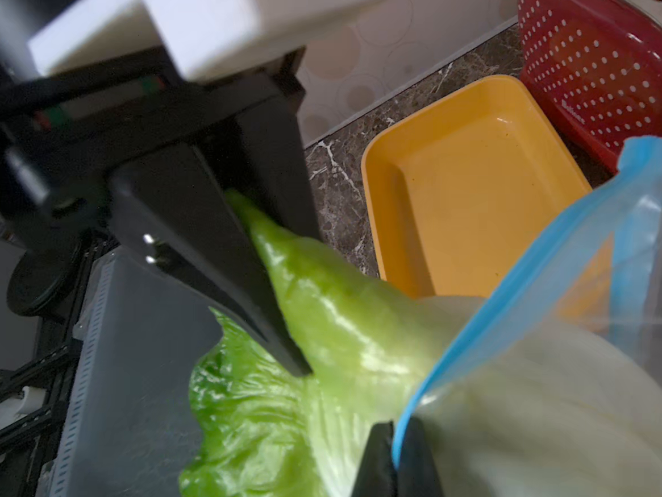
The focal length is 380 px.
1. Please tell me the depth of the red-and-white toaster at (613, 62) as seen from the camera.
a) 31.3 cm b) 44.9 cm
a
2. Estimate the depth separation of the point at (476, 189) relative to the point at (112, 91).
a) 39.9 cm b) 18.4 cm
a
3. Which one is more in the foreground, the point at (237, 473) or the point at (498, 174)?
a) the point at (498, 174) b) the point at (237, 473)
b
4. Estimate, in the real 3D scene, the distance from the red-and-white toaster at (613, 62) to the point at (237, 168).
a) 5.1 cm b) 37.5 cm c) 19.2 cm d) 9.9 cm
b
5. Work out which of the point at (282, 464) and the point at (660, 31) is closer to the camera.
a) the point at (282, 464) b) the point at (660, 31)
a
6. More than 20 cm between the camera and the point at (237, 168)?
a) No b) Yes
a
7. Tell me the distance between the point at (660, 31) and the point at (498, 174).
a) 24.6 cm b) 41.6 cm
a
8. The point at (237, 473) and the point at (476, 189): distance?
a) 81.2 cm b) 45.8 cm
b
